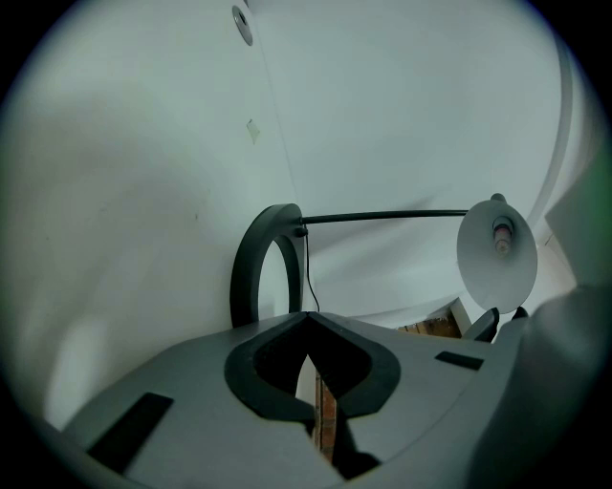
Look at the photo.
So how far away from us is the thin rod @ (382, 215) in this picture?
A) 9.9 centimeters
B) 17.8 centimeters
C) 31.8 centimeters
B
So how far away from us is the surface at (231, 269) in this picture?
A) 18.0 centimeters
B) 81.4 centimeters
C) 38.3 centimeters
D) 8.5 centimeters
D
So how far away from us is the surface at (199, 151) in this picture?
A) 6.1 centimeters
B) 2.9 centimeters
A
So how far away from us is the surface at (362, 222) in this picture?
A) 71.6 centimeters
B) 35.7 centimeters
B
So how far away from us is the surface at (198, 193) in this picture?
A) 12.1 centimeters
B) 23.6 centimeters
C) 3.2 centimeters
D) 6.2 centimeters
D
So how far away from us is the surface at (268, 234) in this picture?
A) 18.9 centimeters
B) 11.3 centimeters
B
